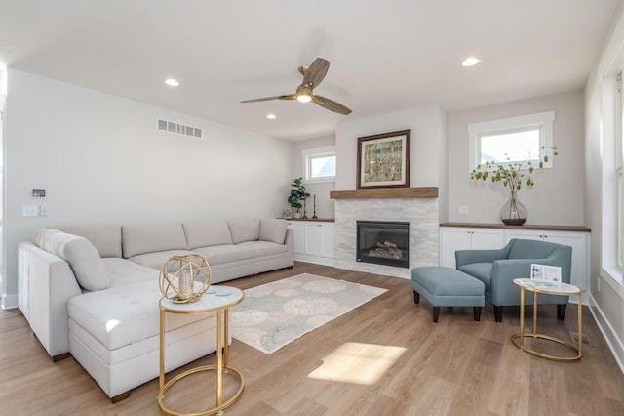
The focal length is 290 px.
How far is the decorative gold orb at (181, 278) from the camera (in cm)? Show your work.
Edges: (158, 278), (211, 278)
Physical span ≈ 30.5 cm
Apparent span = 211 - 158 = 53 px
Depth = focal length × physical span / apparent span = 290 × 30.5 / 53 = 166.9 cm
